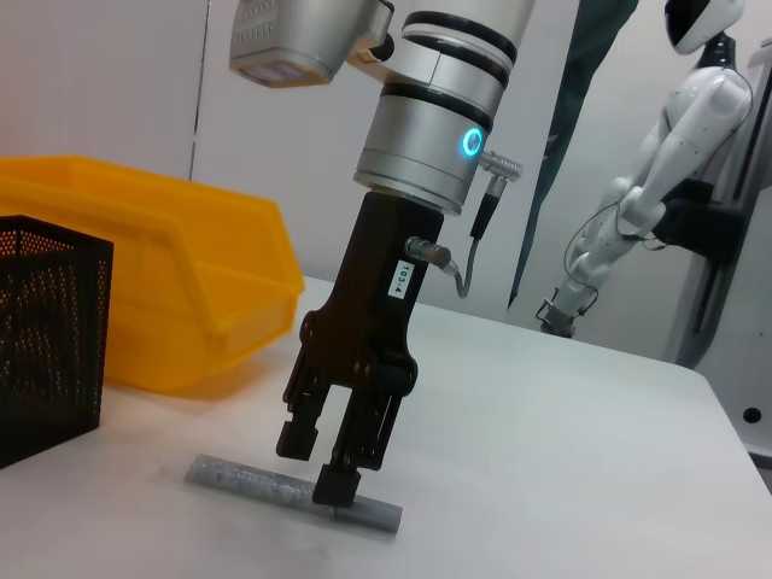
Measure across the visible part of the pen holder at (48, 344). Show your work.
Real size ~ 12.1 cm
Opposite edges: (56, 226), (56, 445)
Apparent size = 445 - 226 = 219 px
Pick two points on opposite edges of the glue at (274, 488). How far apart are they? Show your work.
Real size ~ 11.3 cm
Opposite edges: (189, 467), (400, 521)
Apparent size = sqrt((400 - 189)**2 + (521 - 467)**2) = 218 px
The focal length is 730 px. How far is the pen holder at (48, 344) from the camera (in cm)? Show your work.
Depth = focal length * real size / apparent size = 730 * 12.1 / 219 = 40.3 cm
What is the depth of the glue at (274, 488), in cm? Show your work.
Depth = focal length * real size / apparent size = 730 * 11.3 / 218 = 37.8 cm
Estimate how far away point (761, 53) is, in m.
1.88
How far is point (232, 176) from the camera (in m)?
0.88
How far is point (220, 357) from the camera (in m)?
0.46
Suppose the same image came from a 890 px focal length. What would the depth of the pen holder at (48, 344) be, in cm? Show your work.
Depth = focal length * real size / apparent size = 890 * 12.1 / 219 = 49.2 cm
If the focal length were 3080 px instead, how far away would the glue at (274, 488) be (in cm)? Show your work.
Depth = focal length * real size / apparent size = 3080 * 11.3 / 218 = 159.7 cm
